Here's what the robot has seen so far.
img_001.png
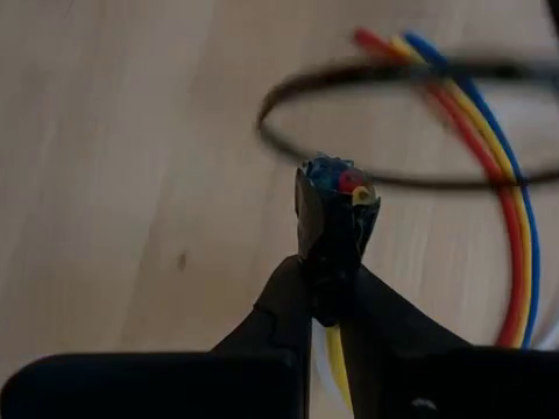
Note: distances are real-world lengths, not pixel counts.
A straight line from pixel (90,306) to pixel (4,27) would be 0.108 meters long.
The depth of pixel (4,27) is 0.140 meters.
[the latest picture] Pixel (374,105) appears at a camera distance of 0.191 meters.
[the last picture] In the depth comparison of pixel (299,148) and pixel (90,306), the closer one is pixel (90,306).
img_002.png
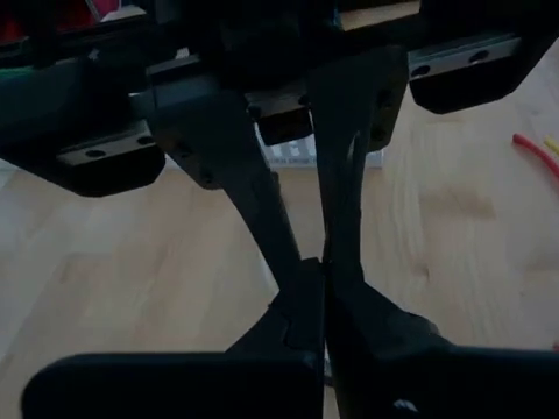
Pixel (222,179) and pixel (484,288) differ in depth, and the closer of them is pixel (222,179).
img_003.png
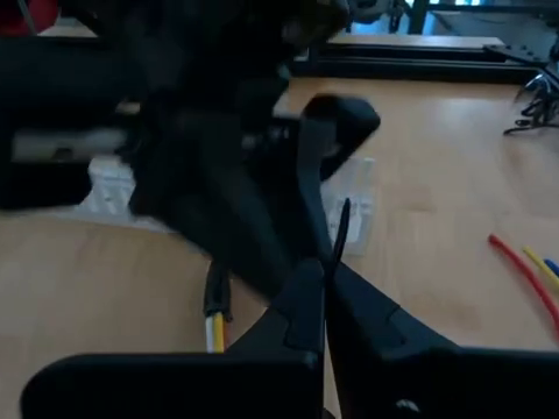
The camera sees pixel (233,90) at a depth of 0.162 meters.
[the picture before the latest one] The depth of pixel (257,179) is 0.134 meters.
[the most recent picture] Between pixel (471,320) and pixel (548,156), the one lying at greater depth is pixel (548,156).
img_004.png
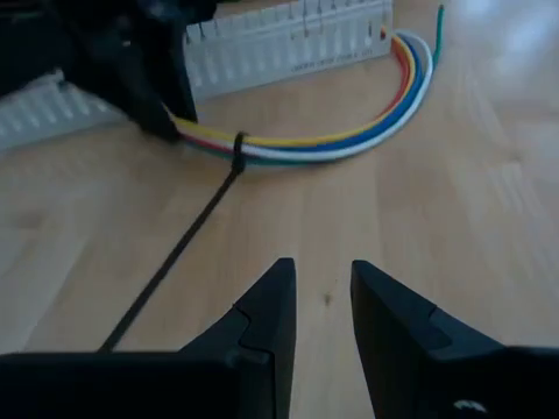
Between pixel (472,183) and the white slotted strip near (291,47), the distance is 0.193 meters.
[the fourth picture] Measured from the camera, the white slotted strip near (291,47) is 0.331 meters away.
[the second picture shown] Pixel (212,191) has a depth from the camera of 0.323 meters.
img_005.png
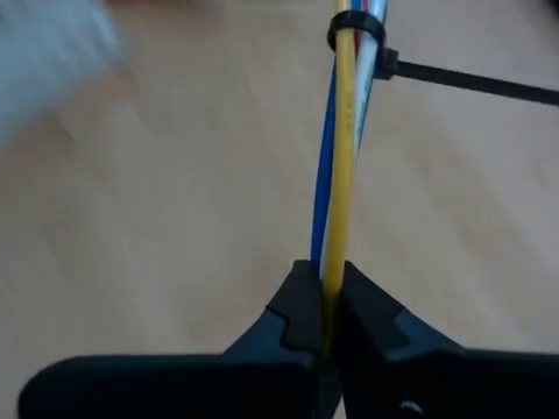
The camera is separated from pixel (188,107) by 0.241 meters.
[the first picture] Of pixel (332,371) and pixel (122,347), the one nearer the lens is pixel (122,347).
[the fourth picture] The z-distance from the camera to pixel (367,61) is 0.366 meters.
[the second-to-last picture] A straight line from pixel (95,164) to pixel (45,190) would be 0.039 meters long.
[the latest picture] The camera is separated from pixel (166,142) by 0.236 meters.
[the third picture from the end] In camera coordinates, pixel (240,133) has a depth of 0.153 meters.
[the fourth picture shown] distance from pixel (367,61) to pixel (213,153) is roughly 0.185 meters
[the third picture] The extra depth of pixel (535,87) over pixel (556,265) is 0.134 meters.
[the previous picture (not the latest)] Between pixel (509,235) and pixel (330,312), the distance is 0.102 meters.
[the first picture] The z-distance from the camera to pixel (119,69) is 0.152 meters.
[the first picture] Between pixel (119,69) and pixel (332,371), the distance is 0.154 meters.
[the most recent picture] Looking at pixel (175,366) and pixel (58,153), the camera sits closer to pixel (175,366).
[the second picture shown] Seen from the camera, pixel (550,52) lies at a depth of 0.365 meters.
